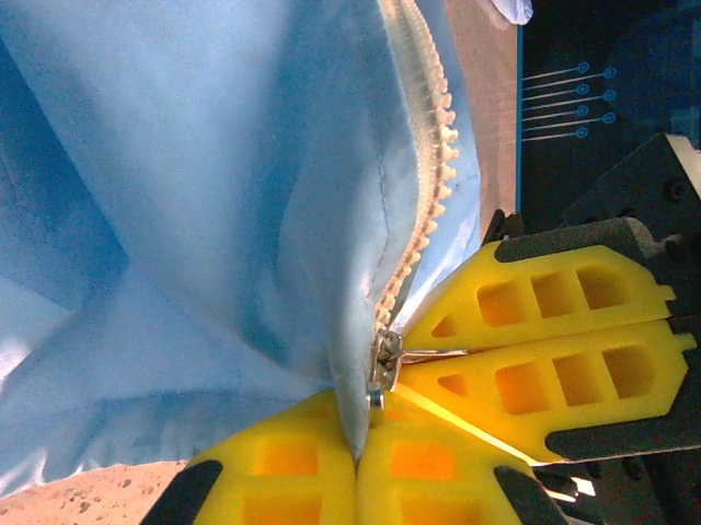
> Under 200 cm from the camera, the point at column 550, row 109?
yes
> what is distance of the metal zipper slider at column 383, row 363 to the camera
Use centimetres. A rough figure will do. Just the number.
9
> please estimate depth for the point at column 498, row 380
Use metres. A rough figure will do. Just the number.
0.09
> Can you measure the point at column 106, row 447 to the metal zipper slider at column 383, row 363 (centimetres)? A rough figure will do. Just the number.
13
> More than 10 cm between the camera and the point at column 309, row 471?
no
